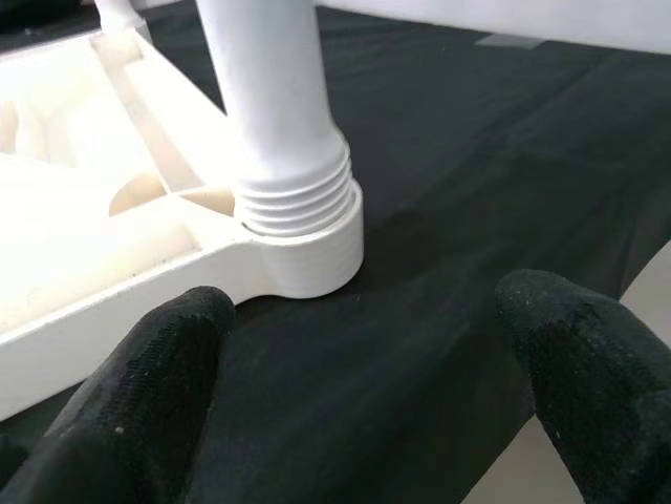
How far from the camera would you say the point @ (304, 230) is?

18.2 cm.

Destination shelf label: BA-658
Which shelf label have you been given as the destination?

BA-658

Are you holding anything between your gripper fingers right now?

No, nothing.

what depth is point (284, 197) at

17.1 cm, roughly.

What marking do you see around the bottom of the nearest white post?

It has several raised horizontal rings around it.

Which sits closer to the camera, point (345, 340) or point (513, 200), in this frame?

Point (345, 340) is nearer the lens.

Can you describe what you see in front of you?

A white plastic frame with a thick upright post sits on a dark cloth-like surface, with two dark gripper fingers in the foreground.

